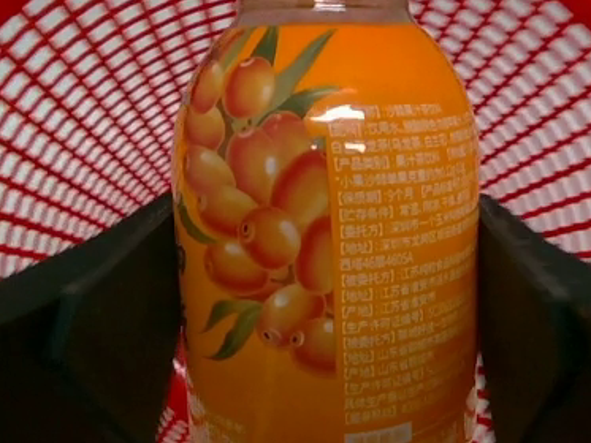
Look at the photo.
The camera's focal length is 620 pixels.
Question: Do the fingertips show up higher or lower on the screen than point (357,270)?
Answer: In the photo, the fingertips appear higher than point (357,270).

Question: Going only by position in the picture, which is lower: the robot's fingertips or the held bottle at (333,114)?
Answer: In the picture, the robot's fingertips appear lower than the held bottle at (333,114).

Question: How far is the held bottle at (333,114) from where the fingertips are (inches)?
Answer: Distance is 2.2 in.

